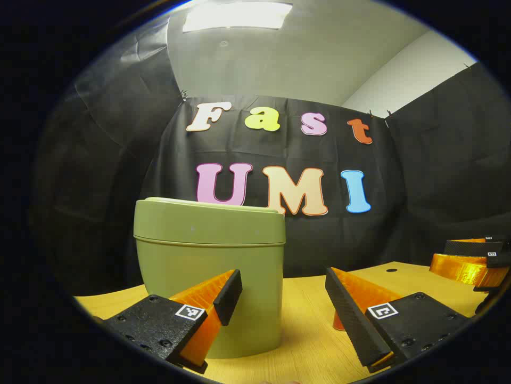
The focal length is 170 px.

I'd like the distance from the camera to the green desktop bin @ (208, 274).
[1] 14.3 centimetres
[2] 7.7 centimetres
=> 1
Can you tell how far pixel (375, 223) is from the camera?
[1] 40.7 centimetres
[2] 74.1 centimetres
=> 2
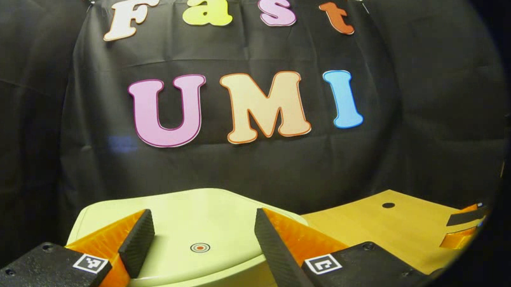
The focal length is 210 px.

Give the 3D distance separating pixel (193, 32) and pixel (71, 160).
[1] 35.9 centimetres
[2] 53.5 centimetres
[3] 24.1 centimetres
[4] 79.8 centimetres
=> 4
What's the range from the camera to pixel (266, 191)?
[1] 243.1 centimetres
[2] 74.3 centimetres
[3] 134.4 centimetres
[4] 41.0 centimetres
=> 2
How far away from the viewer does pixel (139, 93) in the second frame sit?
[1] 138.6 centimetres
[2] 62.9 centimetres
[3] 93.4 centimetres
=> 2
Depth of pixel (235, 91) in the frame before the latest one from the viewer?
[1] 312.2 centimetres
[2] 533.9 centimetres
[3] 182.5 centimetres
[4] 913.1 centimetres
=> 3
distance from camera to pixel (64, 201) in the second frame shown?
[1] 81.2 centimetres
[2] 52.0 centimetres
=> 2
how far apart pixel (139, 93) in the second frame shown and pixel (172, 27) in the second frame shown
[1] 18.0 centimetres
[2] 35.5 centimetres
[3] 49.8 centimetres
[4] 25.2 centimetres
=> 2
